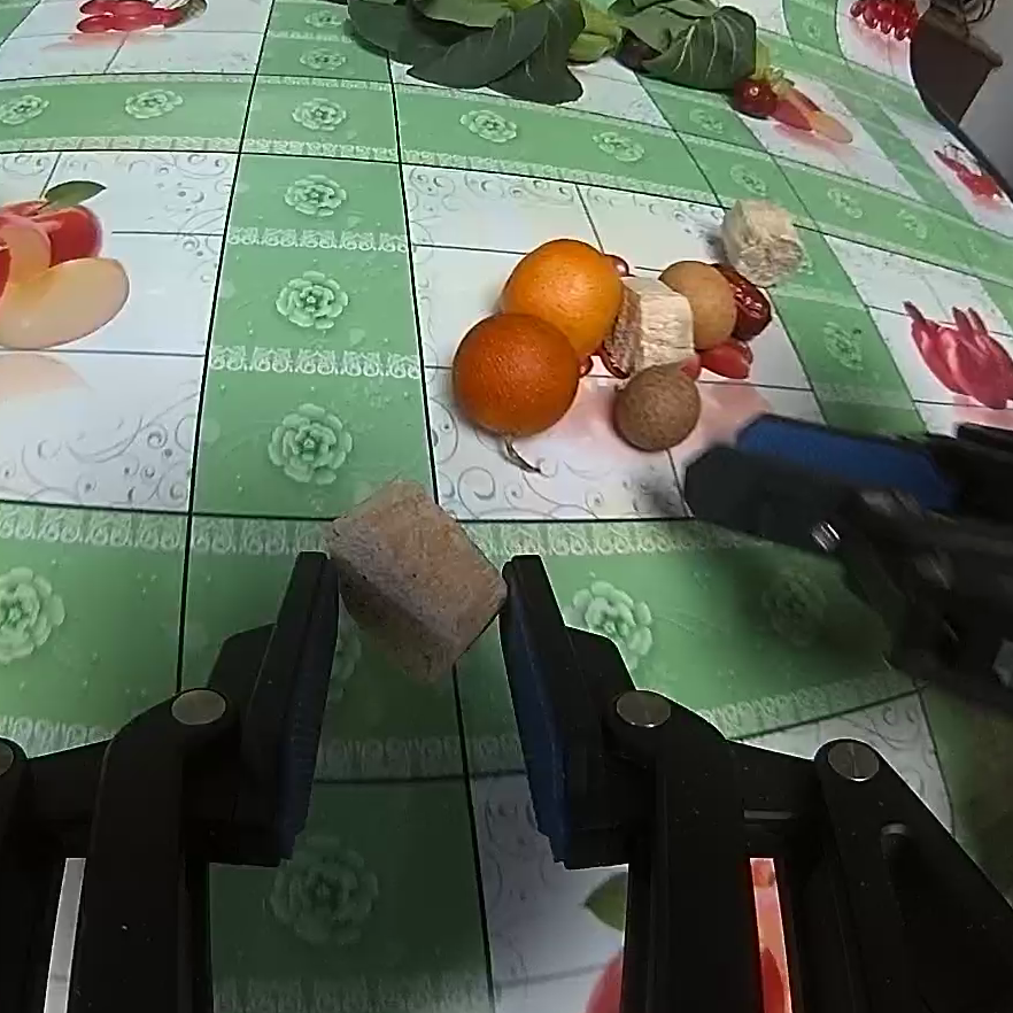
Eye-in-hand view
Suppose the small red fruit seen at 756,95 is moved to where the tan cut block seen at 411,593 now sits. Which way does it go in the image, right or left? left
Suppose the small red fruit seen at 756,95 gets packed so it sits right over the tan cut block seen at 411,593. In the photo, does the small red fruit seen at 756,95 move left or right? left
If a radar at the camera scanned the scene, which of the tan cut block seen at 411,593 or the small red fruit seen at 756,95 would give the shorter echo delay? the tan cut block
